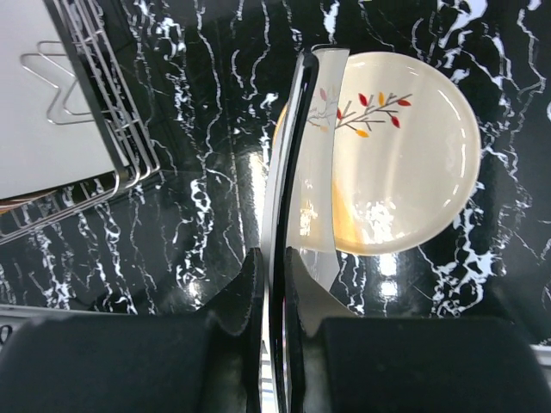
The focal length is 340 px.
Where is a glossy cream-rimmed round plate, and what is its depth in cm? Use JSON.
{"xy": [406, 152], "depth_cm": 34.3}
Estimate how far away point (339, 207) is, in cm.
37.8
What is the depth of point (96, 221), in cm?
49.2
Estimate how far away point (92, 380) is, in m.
0.03
